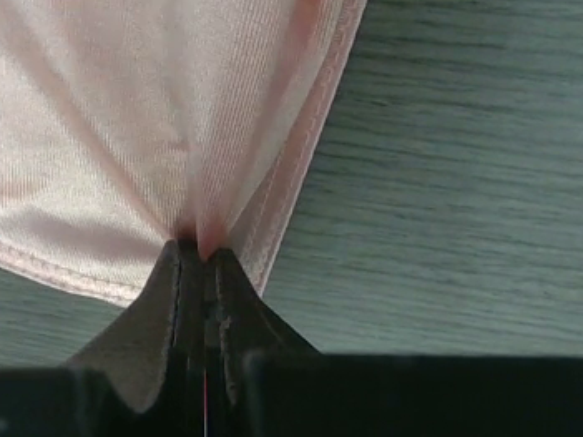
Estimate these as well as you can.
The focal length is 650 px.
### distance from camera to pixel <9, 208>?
about 154 mm

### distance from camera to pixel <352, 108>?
about 128 mm

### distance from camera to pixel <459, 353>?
about 158 mm

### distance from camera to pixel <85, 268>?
about 160 mm

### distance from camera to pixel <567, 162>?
about 129 mm

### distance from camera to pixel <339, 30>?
about 120 mm

